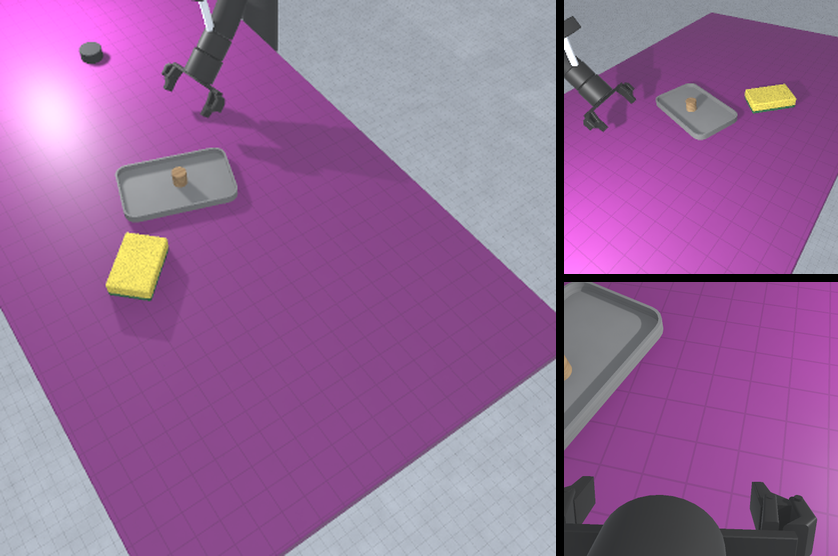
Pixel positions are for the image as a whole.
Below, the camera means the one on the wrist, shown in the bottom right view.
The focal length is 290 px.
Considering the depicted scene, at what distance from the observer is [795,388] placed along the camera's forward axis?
26.5 centimetres

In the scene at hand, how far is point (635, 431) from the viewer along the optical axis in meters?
0.245

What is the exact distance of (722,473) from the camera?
0.227m

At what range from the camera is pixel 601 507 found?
21.5 centimetres

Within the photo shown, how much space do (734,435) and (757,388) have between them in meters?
0.053

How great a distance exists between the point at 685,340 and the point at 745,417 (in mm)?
103

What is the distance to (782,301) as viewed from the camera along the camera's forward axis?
0.320 meters

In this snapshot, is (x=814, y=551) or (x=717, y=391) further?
(x=717, y=391)

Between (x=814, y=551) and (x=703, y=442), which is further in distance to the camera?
(x=703, y=442)

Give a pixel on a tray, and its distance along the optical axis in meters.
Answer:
(593, 357), 0.279 meters

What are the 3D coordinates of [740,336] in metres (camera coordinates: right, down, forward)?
(0.040, -0.084, 0.296)

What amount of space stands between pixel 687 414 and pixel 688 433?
0.061ft

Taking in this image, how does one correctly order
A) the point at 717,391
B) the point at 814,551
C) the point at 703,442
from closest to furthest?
the point at 814,551, the point at 703,442, the point at 717,391

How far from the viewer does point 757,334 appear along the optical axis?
296 mm

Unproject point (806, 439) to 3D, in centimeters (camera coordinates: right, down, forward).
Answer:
(8.7, 1.7, 24.1)

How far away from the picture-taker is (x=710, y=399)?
0.852 ft

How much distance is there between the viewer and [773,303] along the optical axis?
1.045ft

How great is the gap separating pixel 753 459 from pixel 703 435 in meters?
0.045
